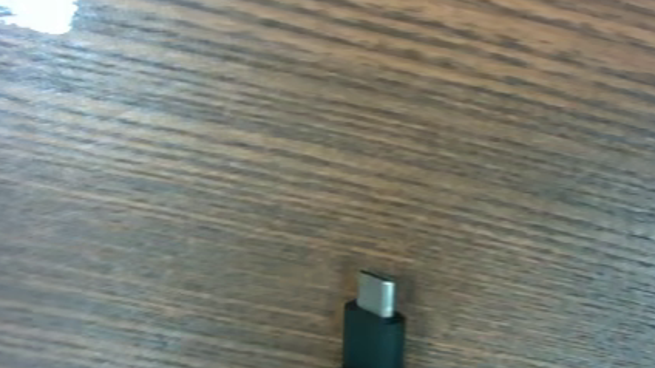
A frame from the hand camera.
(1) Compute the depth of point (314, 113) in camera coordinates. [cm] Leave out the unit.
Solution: 8.9
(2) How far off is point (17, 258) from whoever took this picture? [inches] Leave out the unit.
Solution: 3.8
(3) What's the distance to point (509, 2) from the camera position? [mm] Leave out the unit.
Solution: 85
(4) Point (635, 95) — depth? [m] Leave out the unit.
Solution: 0.085
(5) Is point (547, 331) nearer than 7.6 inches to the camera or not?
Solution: Yes.
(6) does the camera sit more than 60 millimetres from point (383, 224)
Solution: Yes.
